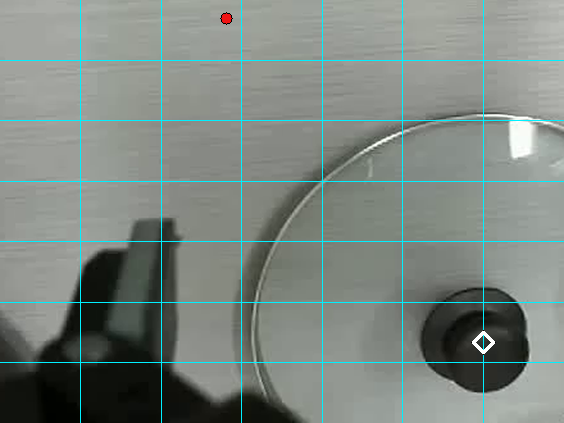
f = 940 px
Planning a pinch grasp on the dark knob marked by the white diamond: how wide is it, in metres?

Best guess: 0.06 metres.

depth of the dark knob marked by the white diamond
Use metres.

I'd say 0.50 metres.

